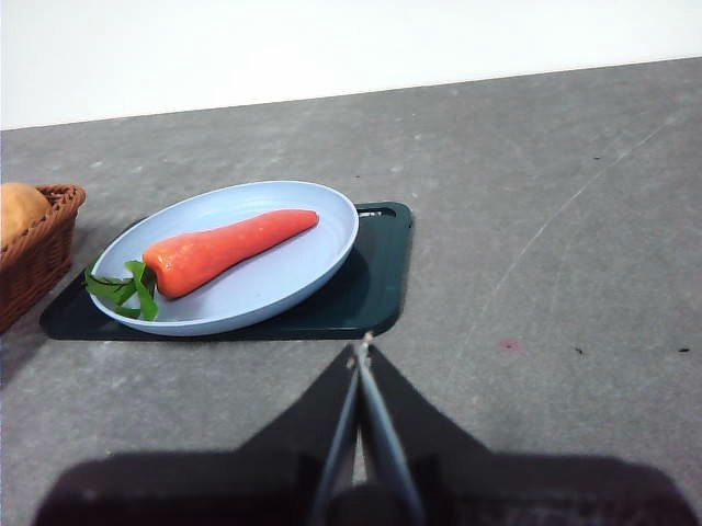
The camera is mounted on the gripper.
What depth would a depth sensor at the camera report for point (x=558, y=198)? Write numbers in words.
forty centimetres
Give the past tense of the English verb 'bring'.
The past tense of 'bring' is 'brought'.
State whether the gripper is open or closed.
The gripper is closed, with its fingertips together.
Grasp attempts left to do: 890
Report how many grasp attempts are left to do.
There are 890 grasp attempts left to do.
From the camera, how far is point (x=223, y=53)? Write numbers in words.
seventy-four centimetres
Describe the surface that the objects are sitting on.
The objects are sitting on a flat grey surface with some scuffs and small marks.
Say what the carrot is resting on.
The carrot is resting on a pale blue oval plate.
Point (x=225, y=448) or the carrot @ (x=224, y=249), farther from camera?
the carrot @ (x=224, y=249)
